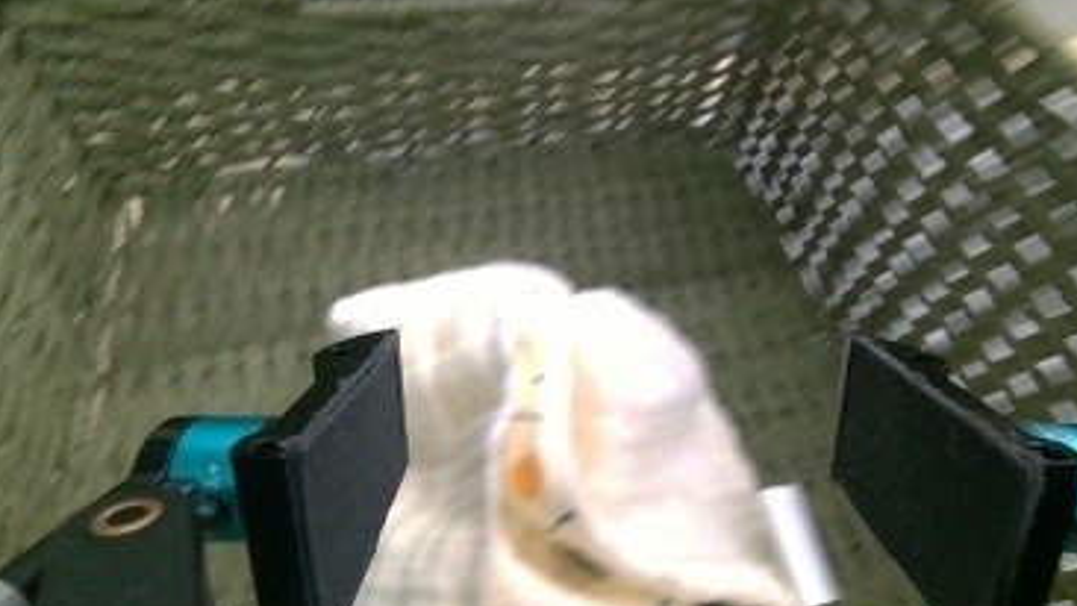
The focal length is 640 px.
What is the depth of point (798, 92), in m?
0.236
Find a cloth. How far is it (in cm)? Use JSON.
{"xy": [575, 525], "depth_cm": 16.7}
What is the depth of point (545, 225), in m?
0.252
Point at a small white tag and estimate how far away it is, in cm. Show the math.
Pixel: (784, 498)
Edges: (776, 486), (820, 604)
Apparent size = √((820 - 776)² + (604 - 486)²) = 126 px
Actual size ≈ 3.5 cm
Distance = focal length × actual size / apparent size = 640 × 3.5 / 126 = 17.8 cm
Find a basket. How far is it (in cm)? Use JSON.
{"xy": [831, 160], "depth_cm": 22.4}
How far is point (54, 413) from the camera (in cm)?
17.6
